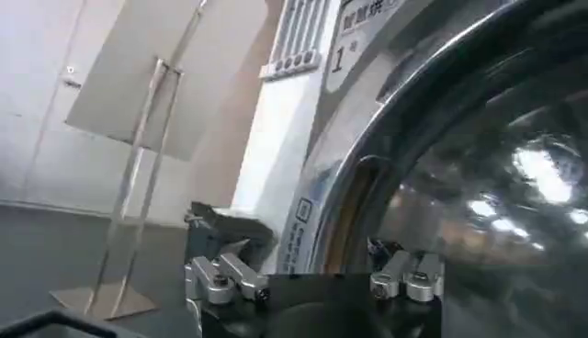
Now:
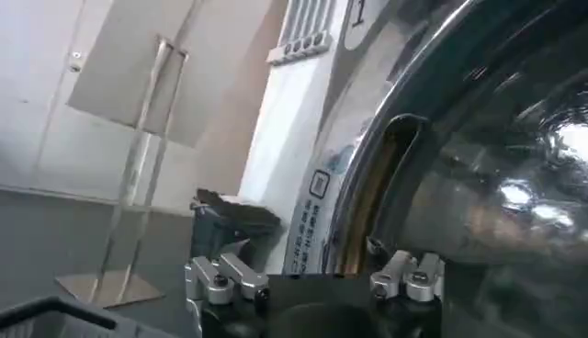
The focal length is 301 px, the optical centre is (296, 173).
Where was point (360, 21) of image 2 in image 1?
[339, 68]
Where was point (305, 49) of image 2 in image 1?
[296, 66]
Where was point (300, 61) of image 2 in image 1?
[291, 77]
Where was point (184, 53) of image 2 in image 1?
[179, 72]
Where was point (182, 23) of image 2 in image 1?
[178, 44]
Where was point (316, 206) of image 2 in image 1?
[301, 228]
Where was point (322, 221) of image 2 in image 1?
[306, 241]
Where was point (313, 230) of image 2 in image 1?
[299, 248]
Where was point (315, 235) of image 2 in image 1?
[300, 253]
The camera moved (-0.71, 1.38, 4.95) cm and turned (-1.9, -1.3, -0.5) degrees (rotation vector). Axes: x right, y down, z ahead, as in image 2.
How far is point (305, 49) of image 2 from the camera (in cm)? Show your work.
Match in image 1: (296, 66)
Lens distortion: small
Without the rotation = (296, 66) rotated by (1.9, 1.3, 0.5) degrees = (304, 55)
Parallax in y = 55 - 49 = 6 px, too small to triangulate
Depth ≈ 167.4 cm
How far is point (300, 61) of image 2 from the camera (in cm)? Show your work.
Match in image 1: (291, 77)
Lens distortion: small
Without the rotation = (291, 77) rotated by (1.9, 1.3, 0.5) degrees = (299, 66)
Parallax in y = 66 - 61 = 5 px, too small to triangulate
Depth ≈ 179.8 cm
